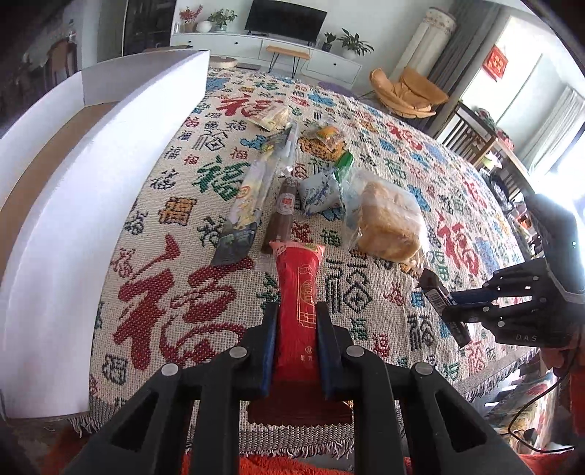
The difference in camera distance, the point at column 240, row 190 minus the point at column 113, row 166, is 87 mm.
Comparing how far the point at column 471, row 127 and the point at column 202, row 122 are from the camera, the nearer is the point at column 202, row 122.
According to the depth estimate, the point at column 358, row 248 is 230 mm from the camera.
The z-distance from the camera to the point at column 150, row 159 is 197 mm.
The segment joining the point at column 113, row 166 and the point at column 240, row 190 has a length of 126 mm.
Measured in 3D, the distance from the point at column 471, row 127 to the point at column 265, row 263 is 2474 mm.
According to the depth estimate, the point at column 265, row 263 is 195 mm from the camera.
